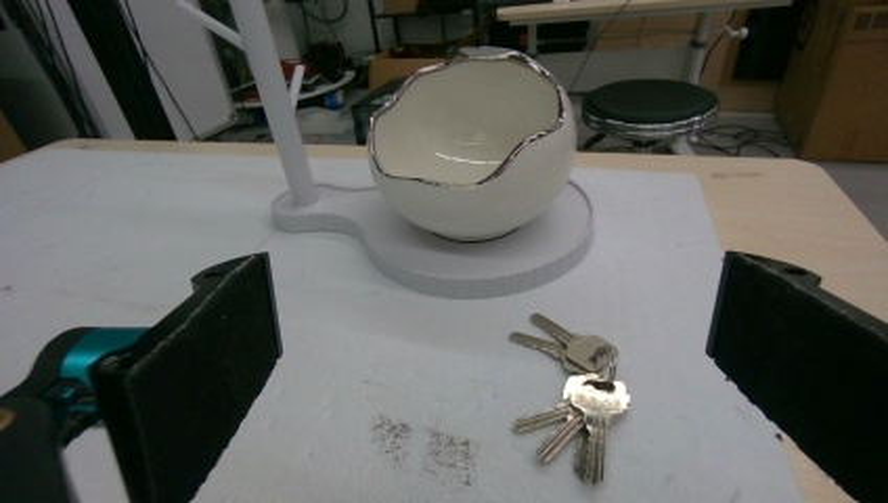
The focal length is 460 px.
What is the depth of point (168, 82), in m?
2.186
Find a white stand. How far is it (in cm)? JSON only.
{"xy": [476, 260], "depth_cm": 28.7}
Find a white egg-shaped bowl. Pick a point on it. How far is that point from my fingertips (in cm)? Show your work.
Where the fingertips would meet: at (479, 286), depth ≈ 11.2 cm
White egg-shaped bowl: at (472, 158), depth ≈ 34.3 cm
Ahead = object depth - fingertip depth = 34.3 - 11.2 = 23.1 cm
Right of the fingertips ≈ 1.4 cm
Down from the fingertips ≈ -7.9 cm
Straight-line distance = √(ahead² + right² + down²) = √(23.1² + 1.4² + (-7.9)²) = 24.5 cm
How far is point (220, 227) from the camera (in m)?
0.371
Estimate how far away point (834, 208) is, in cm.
35.6
